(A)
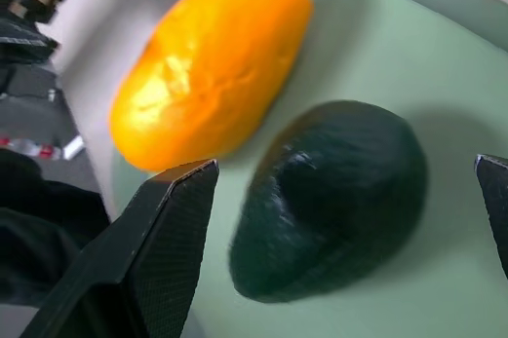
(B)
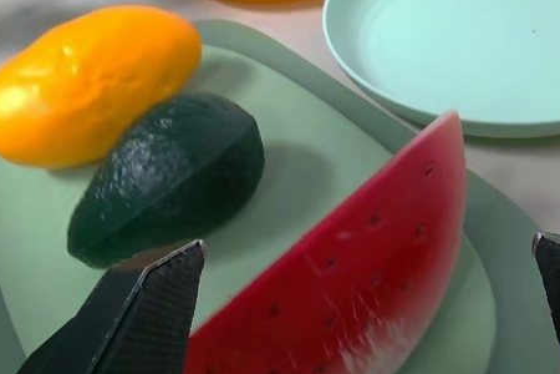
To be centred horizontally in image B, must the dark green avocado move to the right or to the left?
right

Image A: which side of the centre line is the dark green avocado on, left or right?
right

